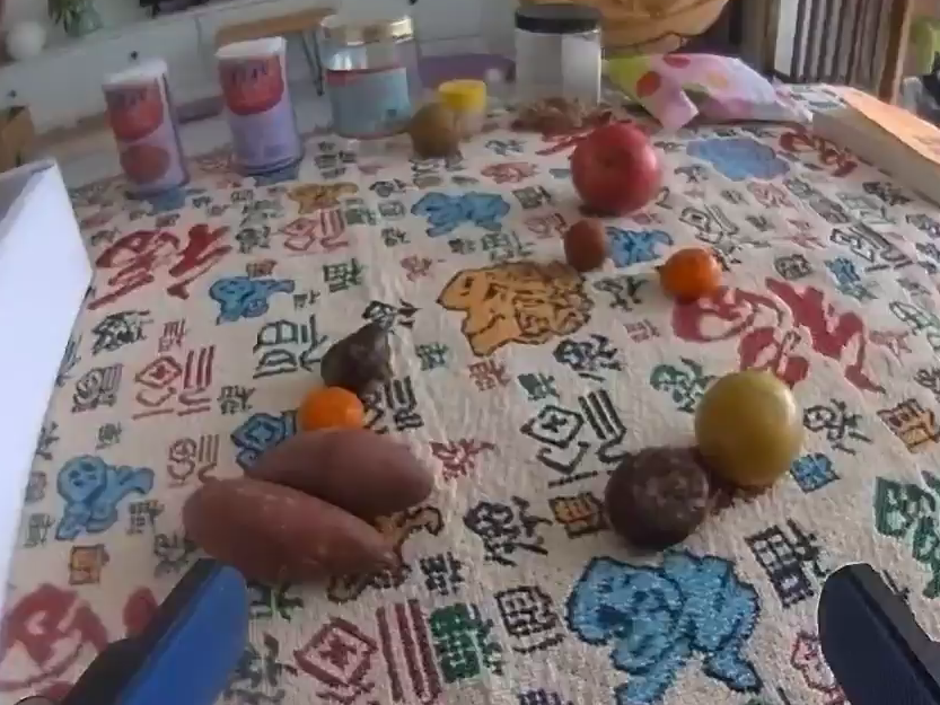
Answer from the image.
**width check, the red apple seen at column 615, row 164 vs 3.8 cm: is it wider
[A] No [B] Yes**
B

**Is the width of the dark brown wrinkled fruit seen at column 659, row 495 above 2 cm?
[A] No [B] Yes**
B

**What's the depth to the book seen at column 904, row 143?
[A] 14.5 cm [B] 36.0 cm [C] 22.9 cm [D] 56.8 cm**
D

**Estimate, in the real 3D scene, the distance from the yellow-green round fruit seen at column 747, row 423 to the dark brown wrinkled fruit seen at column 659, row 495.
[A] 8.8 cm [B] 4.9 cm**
B

